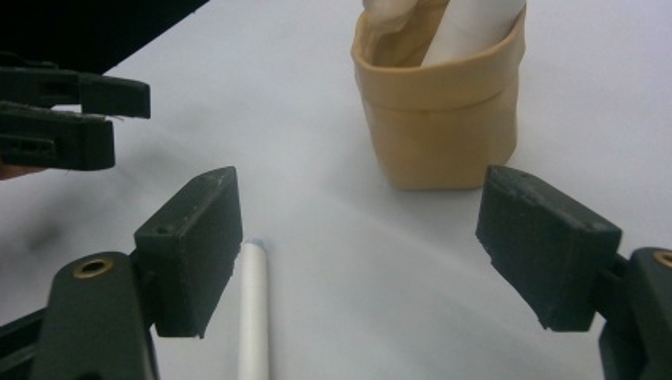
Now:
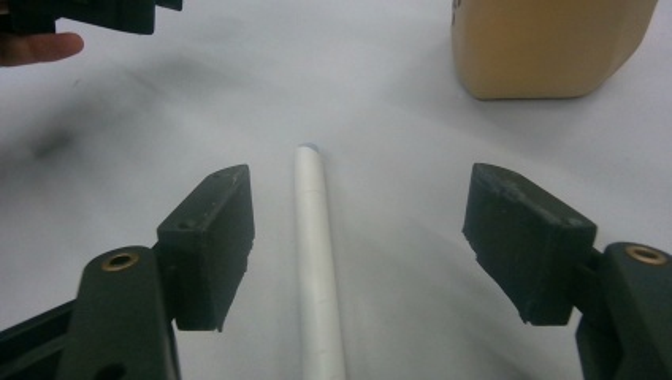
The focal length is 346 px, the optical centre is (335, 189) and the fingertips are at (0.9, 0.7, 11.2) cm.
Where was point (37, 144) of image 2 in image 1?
[31, 237]
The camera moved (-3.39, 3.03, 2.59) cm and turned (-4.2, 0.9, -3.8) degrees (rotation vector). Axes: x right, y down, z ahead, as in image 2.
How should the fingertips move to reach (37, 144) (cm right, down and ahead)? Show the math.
In image 1: (31, 237)
Lens distortion: small
Corrected for the turn = (31, 237) rotated by (4.2, -0.9, 3.8) degrees = (21, 191)
Parallax in y = 191 - 144 = 47 px
Pixels from centre = 191 - 189 = 2 px
Depth = (focal length × move down - pixels from centre × move ahead) / parallax = (346 × 3.03 - 2 × 2.59) / 47 = (1048.38 - 5.18) / 47 = 1043.2 / 47 = 22.2 cm
Right of the camera ≈ -19.4 cm
Down from the camera ≈ -2.9 cm
Offset = (right, down, depth) - fingertips = (-19.4, -2.9, 22.2) - (0.9, 0.7, 11.2) = (-20.3, -3.6, 11.0) cm
Is that point where the fingertips would close? no
